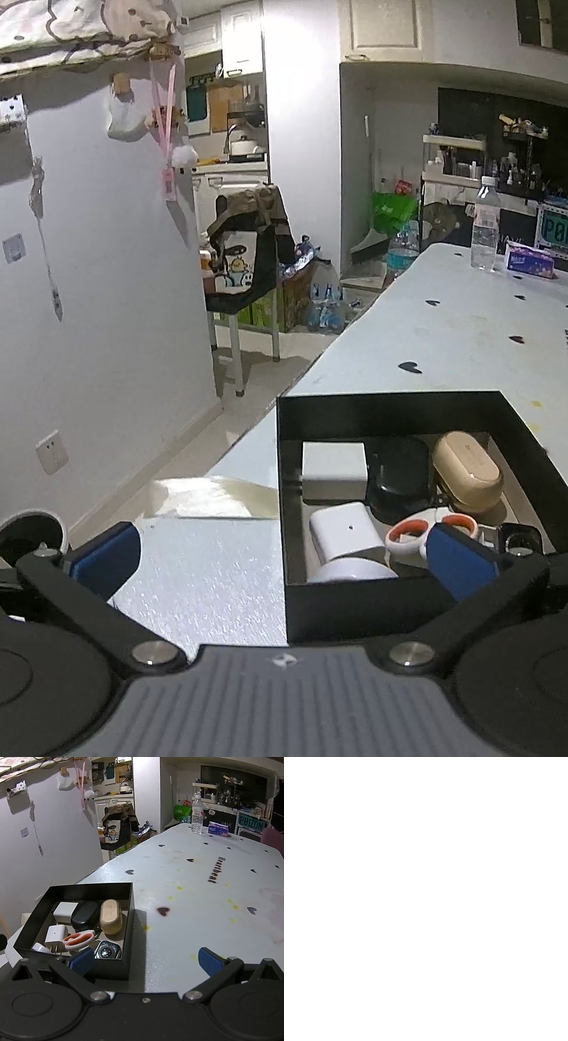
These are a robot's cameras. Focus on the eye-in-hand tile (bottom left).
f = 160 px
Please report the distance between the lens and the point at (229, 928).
Roughly 30.5 centimetres.

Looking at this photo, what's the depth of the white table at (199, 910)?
Roughly 35.1 centimetres.

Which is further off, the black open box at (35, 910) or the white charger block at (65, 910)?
The white charger block.

